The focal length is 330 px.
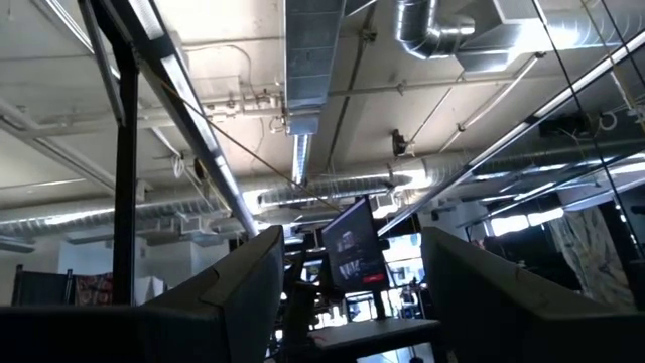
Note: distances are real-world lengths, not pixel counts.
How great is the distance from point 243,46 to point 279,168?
7.712 ft

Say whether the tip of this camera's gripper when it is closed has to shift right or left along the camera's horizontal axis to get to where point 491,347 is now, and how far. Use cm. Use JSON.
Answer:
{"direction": "right", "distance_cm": 2.5}

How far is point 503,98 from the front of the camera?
12.975 ft

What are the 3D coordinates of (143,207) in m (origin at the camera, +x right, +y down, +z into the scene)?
(-2.534, 0.324, 4.595)

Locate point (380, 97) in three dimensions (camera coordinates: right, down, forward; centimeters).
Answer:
(60.4, -95.1, 364.3)

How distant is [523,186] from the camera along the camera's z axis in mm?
5836

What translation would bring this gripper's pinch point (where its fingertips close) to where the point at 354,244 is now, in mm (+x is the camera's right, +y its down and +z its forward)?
(111, 238, 1297)

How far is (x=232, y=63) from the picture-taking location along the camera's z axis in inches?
114.58

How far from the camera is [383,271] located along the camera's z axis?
47.19 inches

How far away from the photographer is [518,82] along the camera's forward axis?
370.1cm

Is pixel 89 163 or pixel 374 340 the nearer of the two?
pixel 374 340

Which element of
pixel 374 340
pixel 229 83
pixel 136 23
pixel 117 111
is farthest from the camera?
pixel 229 83

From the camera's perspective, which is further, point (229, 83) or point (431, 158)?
point (431, 158)

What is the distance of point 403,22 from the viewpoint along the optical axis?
218.5 cm

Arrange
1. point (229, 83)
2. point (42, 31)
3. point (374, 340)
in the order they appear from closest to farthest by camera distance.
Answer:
point (374, 340), point (42, 31), point (229, 83)

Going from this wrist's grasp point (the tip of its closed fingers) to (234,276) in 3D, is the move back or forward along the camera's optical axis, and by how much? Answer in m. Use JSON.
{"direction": "back", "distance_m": 0.039}

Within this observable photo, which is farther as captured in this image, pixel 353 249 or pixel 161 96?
pixel 161 96

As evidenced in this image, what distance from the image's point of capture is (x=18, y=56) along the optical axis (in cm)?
235.8

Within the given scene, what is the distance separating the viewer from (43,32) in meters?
2.225

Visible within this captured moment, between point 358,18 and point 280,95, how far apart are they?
3.360ft

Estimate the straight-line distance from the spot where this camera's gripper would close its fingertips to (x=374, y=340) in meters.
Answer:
1.166

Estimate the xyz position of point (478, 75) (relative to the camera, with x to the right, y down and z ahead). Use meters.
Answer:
(1.636, -1.165, 3.531)

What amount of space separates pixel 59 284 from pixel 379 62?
11.937 ft

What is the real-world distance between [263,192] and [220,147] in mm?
2317

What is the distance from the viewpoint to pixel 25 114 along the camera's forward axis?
2724 mm

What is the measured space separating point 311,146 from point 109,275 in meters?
2.790

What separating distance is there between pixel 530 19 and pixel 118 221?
8.874ft
